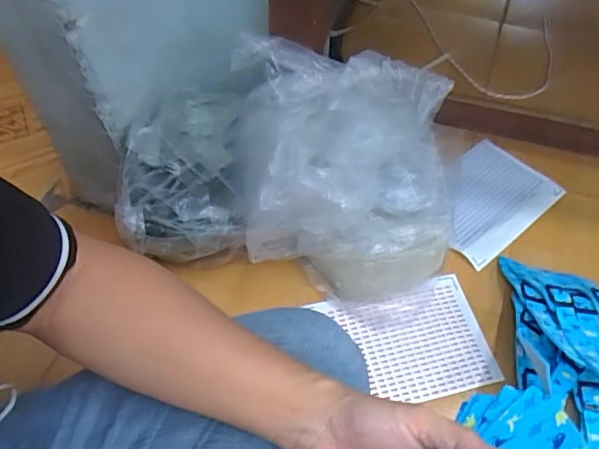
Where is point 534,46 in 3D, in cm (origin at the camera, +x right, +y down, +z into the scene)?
(45.8, -34.7, 104.4)

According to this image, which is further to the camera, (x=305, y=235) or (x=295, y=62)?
(x=305, y=235)

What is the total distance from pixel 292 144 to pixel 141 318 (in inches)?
11.56

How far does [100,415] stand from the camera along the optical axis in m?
0.42

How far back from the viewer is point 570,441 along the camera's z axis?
1.026 ft

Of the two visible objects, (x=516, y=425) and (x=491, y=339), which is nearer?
(x=516, y=425)

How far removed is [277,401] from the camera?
0.36m

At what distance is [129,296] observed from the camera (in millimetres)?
376

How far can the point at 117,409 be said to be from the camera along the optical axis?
420 millimetres

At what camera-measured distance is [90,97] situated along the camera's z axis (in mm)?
579

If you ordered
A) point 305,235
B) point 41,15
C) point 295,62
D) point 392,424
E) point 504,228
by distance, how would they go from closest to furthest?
point 392,424, point 41,15, point 295,62, point 305,235, point 504,228

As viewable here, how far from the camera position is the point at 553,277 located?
0.66 m

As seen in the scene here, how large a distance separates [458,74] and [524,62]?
24.1 centimetres

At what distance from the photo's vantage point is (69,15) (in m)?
0.51

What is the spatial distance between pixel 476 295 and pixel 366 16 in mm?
662

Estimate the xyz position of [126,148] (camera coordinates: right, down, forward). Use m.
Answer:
(-0.198, -0.087, 0.630)

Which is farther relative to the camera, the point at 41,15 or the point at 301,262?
the point at 301,262

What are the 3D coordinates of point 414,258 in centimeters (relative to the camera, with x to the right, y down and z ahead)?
(14.0, 4.1, 65.3)

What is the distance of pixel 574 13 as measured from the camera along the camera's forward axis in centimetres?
111.6

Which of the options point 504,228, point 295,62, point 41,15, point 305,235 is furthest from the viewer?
point 504,228

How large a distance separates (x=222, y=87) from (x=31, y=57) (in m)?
0.20

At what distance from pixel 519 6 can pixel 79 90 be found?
3.694ft

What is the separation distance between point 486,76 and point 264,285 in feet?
2.38
